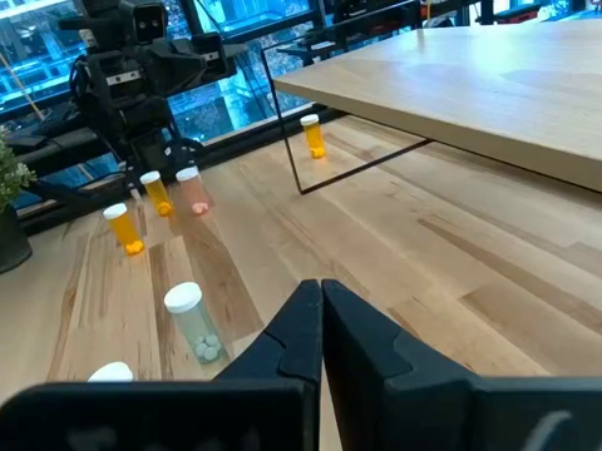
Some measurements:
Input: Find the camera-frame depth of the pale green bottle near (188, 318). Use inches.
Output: 11.2 in.
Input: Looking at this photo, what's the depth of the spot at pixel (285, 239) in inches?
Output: 17.2 in.
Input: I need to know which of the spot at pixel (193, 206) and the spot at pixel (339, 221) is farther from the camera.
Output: The spot at pixel (193, 206).
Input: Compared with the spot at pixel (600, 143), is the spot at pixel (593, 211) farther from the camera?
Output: Yes.
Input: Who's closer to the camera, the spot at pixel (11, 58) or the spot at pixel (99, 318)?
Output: The spot at pixel (99, 318).
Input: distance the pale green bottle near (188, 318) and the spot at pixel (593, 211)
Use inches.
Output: 13.8 in.
